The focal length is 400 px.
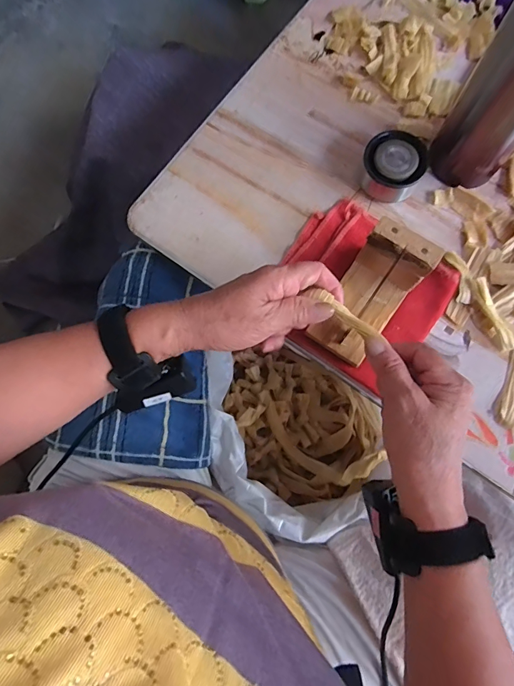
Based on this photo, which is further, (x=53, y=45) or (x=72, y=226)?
(x=53, y=45)

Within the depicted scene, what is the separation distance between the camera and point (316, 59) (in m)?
0.480

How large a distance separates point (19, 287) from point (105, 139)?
0.416 m

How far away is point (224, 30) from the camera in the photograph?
119.5cm

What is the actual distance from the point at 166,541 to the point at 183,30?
145.3 centimetres

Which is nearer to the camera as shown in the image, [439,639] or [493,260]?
[439,639]

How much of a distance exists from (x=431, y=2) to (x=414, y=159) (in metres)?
0.267

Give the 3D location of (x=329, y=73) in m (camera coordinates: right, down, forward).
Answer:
(0.087, -0.323, 0.475)

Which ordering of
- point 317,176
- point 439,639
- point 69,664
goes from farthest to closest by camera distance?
point 317,176 > point 439,639 > point 69,664

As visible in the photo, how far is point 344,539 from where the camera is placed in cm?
45.6

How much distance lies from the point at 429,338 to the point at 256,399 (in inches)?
13.42

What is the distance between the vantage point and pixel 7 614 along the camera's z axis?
0.162 meters

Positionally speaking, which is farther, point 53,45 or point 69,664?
point 53,45

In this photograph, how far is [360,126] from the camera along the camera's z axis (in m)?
0.455

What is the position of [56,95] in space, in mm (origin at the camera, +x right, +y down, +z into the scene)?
(-533, -658, 1053)

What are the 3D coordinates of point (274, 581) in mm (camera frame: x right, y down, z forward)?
(12, 172, 285)

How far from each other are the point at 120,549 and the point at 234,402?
0.455 meters

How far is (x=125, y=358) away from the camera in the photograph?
29.9cm

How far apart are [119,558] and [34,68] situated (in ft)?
4.495

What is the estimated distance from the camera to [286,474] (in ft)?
2.151

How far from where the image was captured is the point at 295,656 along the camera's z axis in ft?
0.741

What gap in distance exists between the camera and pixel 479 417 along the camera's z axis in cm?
38.1

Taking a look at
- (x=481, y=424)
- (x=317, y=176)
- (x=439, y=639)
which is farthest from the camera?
(x=317, y=176)
